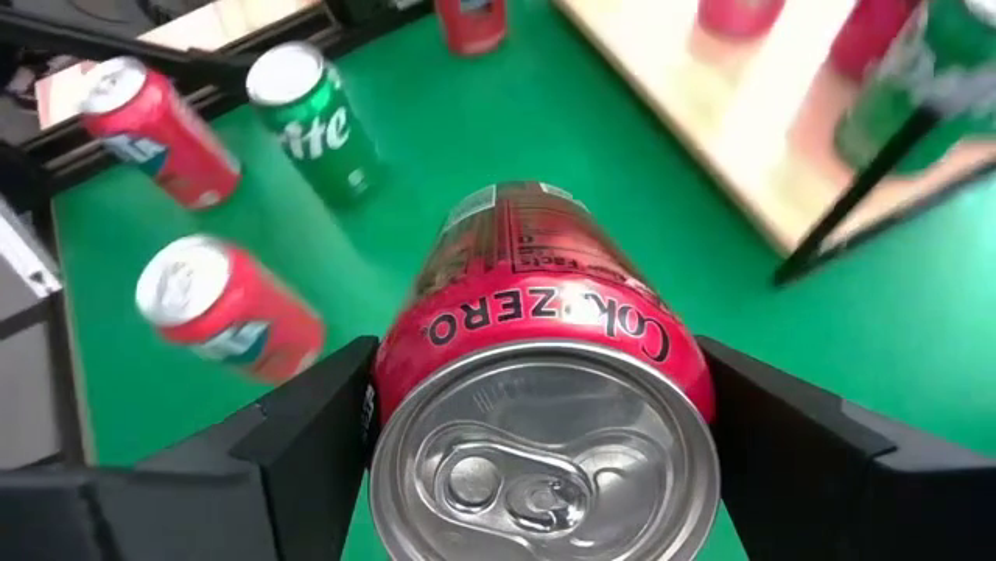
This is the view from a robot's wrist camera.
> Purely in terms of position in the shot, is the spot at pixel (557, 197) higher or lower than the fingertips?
The spot at pixel (557, 197) is higher in the shot.
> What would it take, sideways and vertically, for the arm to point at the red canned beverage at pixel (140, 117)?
Move 26.8 centimetres to the left and 3.5 centimetres up.
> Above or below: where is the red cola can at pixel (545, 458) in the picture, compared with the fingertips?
The red cola can at pixel (545, 458) appears below the fingertips in the picture.
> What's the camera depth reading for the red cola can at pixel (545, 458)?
I'd say 7.6 centimetres.
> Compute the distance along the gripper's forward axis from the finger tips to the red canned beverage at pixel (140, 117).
28.5 centimetres.
